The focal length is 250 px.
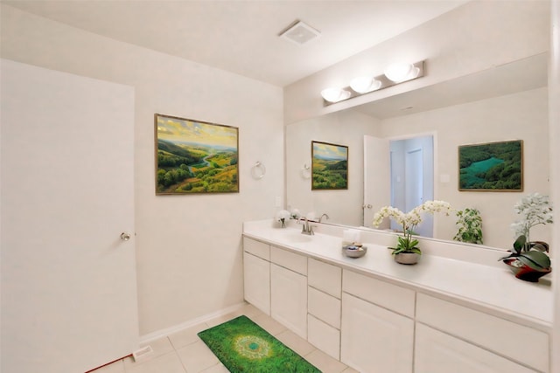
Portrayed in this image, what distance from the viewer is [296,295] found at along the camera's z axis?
2.02m

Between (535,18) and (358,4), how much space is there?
937 mm

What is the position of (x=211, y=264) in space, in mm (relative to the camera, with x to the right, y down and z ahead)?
(-673, 763, 2441)

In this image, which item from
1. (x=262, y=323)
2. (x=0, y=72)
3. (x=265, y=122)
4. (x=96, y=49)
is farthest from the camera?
(x=265, y=122)

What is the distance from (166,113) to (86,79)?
0.57 m

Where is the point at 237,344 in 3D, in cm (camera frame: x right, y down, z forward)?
(-35, 130, 204)

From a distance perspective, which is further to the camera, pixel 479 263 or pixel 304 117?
pixel 304 117

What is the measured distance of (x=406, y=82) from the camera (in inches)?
73.2

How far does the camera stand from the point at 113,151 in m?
1.85

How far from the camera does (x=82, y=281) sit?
174cm

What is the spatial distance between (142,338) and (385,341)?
191cm

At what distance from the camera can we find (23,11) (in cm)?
161

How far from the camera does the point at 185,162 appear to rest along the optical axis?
2252 mm

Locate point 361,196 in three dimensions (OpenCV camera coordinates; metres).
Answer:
(0.72, 0.08, 2.20)

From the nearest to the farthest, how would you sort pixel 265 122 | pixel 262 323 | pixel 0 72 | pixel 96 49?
pixel 0 72
pixel 96 49
pixel 262 323
pixel 265 122

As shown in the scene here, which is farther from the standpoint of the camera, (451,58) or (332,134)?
(332,134)

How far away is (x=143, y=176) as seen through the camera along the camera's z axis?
6.78 feet

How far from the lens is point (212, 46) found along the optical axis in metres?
2.06

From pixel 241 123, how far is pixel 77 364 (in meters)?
2.32

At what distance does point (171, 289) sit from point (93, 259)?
69cm

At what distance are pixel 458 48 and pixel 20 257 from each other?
3.06m

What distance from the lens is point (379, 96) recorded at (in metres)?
2.03

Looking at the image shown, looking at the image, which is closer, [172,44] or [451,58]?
[451,58]
